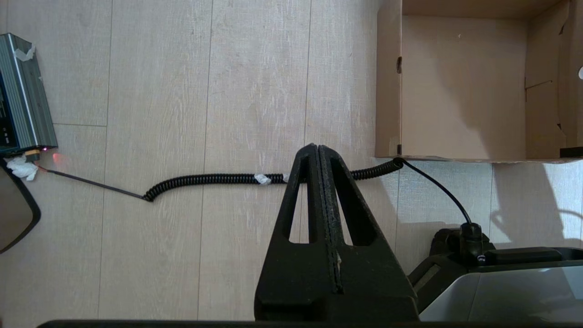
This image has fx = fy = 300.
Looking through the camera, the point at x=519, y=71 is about 0.637 m away.
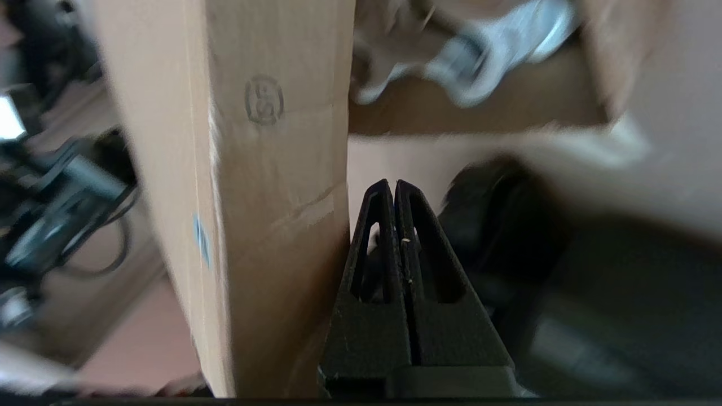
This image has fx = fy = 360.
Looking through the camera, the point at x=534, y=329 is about 0.259 m away.
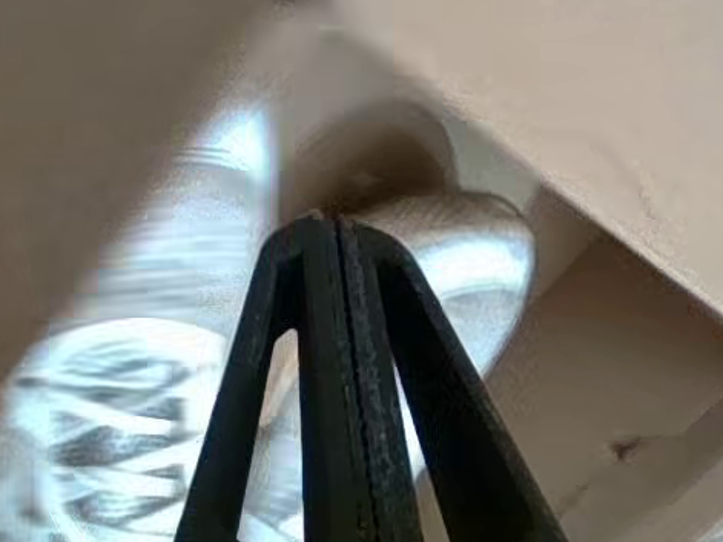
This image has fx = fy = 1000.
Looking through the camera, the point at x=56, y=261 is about 0.180 m away.
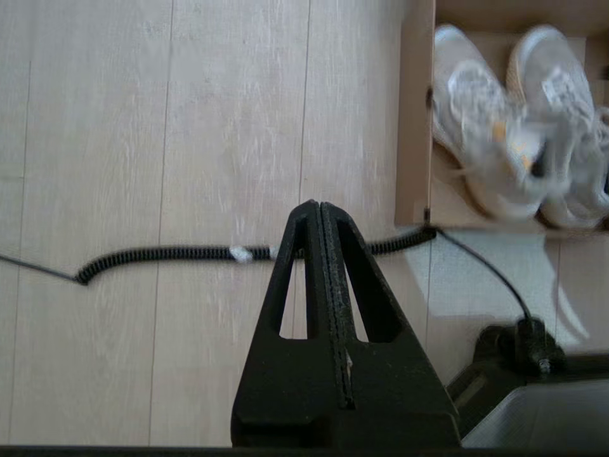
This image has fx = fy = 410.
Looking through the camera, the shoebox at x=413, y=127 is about 0.590 m away.
